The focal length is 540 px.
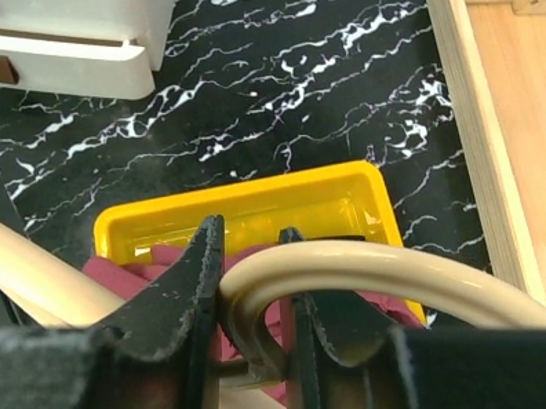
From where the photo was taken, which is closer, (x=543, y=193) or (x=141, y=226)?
(x=141, y=226)

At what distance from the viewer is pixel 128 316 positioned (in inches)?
3.34

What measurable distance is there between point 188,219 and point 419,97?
0.276 m

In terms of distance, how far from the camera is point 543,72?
1.902ft

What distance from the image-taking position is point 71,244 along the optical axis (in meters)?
0.495

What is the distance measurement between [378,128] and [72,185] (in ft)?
1.011

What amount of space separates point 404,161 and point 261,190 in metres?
0.168

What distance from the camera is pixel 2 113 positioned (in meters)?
0.527

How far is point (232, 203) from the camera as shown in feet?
1.543

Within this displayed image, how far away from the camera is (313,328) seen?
0.081 meters

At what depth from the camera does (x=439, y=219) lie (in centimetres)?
52.8

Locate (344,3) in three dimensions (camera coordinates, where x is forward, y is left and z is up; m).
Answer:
(0.594, -0.080, 0.227)

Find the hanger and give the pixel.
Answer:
(393, 274)

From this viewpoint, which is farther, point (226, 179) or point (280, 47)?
point (280, 47)

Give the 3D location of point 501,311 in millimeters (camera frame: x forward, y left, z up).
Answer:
(86, -35, -17)

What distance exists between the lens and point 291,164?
1.749 feet

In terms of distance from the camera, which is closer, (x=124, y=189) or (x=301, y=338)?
(x=301, y=338)

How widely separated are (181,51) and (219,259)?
48.7 cm
